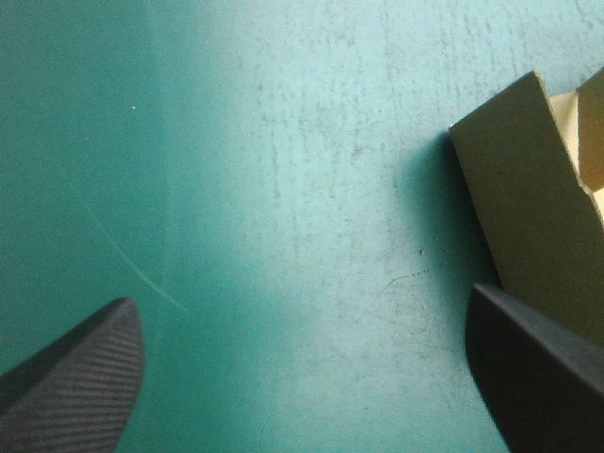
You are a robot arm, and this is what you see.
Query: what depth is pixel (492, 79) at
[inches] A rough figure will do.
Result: roughly 13 in
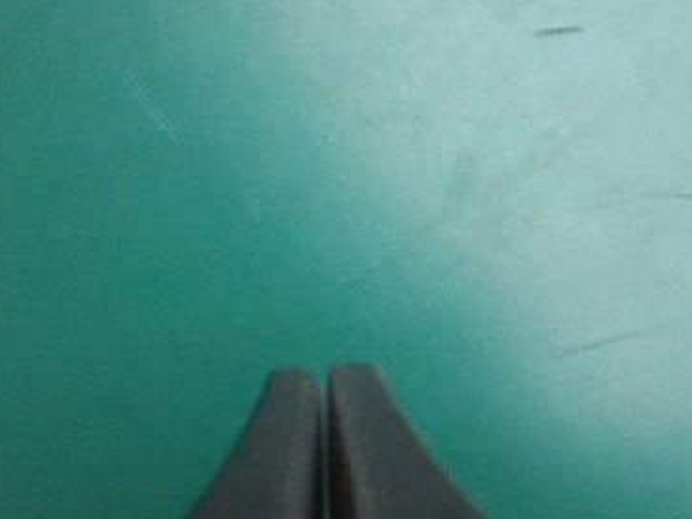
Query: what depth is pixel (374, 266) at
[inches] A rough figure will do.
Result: roughly 7 in
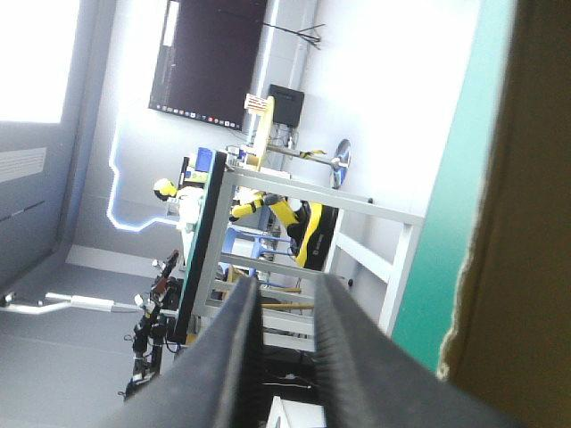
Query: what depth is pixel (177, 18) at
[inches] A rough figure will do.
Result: roughly 241 in
